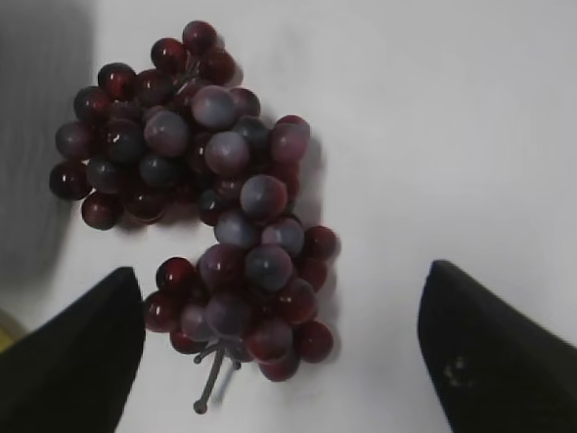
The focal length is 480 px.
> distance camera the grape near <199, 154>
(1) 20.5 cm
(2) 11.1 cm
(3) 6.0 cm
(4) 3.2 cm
1
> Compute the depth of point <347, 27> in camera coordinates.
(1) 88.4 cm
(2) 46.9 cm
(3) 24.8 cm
3
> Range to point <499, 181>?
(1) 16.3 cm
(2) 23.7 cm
2
